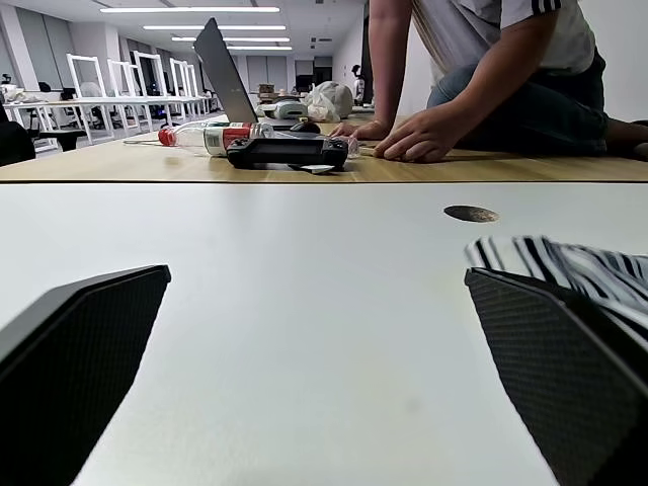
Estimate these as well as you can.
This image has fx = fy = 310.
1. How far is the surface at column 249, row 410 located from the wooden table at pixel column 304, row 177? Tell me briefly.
Roughly 15.1 in in a straight line.
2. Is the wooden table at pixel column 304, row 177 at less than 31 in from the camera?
yes
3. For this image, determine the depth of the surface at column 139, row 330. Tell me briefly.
3.2 in or so.
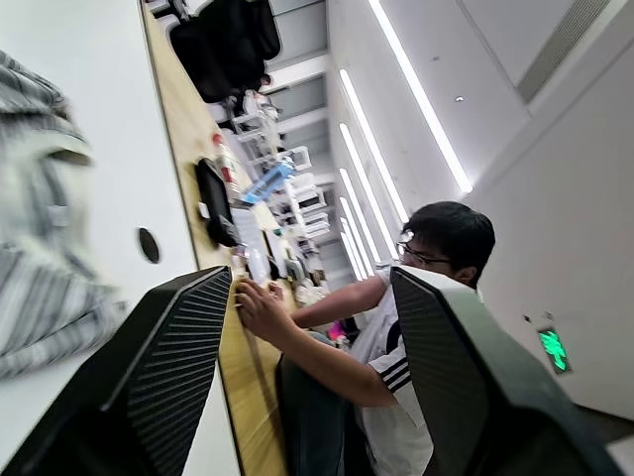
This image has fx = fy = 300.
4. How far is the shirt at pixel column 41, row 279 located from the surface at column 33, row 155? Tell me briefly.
Roughly 4.0 in in a straight line.
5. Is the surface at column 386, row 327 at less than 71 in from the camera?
yes
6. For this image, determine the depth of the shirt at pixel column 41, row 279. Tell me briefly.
8.5 in or so.
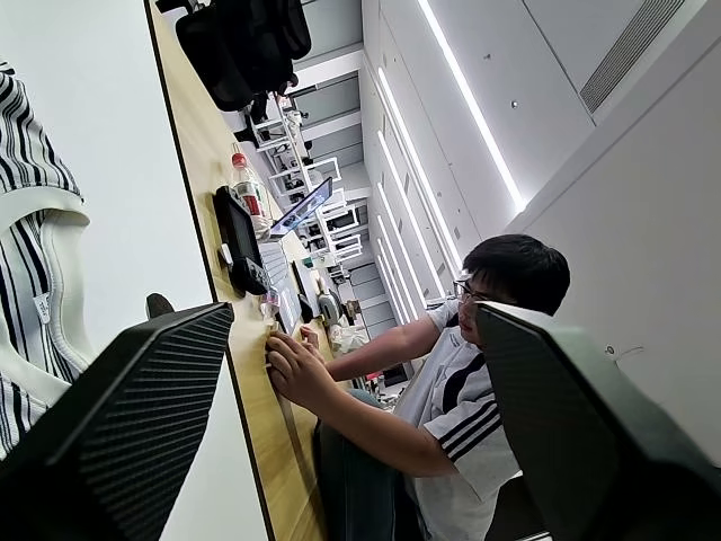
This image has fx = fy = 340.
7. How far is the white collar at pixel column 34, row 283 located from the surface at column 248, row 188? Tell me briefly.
Roughly 22.8 in in a straight line.
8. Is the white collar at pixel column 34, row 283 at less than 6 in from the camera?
no
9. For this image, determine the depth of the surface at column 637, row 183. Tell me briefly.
76.2 in or so.
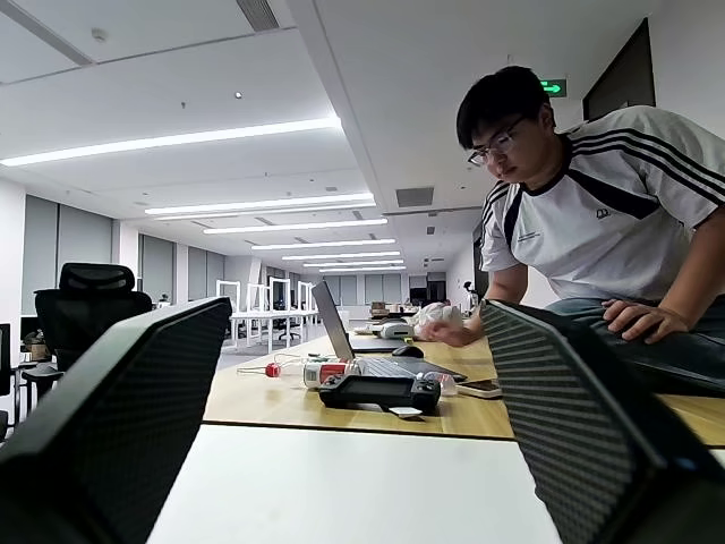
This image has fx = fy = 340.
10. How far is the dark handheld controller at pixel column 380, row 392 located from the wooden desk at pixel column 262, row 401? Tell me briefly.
Roughly 8.4 in in a straight line.
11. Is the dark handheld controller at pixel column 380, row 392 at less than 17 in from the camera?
no
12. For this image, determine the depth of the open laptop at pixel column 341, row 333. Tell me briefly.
31.6 in or so.
